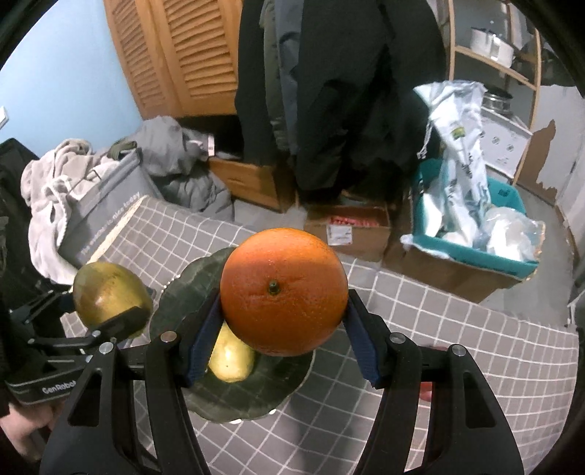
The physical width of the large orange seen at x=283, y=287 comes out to 58 mm.
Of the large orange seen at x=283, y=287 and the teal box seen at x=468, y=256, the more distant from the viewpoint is the teal box.
